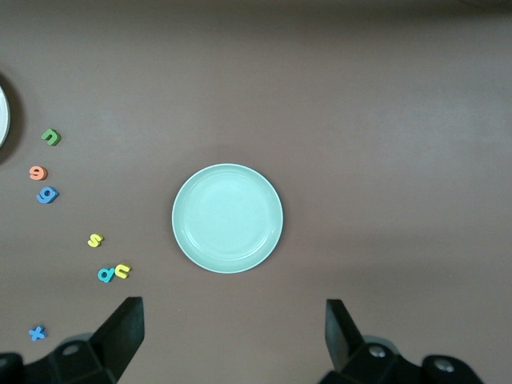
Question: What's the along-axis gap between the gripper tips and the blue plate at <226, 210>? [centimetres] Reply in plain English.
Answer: The forward distance from the fingertips along the approach axis to the blue plate at <226, 210> is 41.1 centimetres.

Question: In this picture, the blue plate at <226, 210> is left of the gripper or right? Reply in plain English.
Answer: The side of the gripper that the blue plate at <226, 210> is on is the left.

